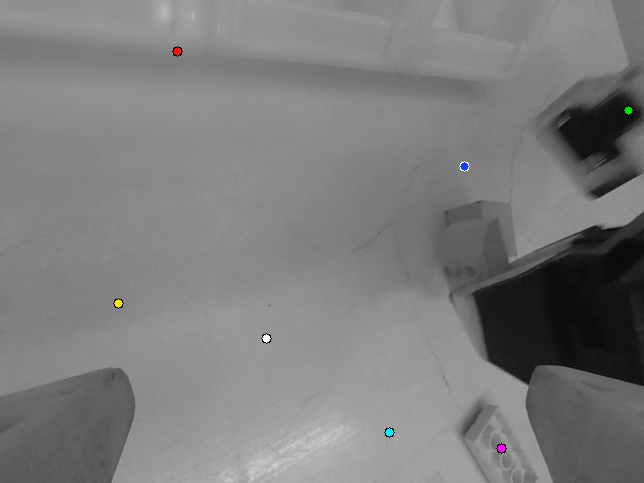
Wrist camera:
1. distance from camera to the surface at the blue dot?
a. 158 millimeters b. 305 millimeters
b.
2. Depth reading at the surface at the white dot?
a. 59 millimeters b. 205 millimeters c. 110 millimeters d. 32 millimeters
b.
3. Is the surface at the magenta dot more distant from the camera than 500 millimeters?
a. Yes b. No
b.
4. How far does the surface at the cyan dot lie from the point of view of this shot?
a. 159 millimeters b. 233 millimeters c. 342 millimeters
b.
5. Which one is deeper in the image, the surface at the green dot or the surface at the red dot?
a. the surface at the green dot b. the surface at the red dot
b.
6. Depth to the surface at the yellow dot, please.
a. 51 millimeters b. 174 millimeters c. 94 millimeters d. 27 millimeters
b.
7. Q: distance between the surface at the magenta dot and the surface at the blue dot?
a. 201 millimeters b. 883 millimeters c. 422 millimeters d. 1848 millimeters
a.
